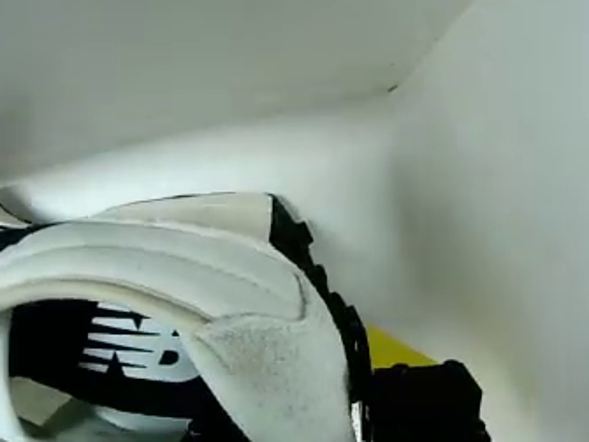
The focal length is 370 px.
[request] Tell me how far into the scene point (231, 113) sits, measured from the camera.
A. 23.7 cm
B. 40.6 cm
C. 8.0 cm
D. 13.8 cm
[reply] D
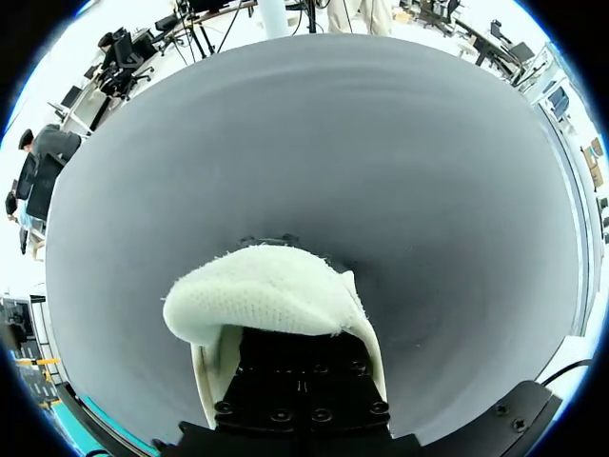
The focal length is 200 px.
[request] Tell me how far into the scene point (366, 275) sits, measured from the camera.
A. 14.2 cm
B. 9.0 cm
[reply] A
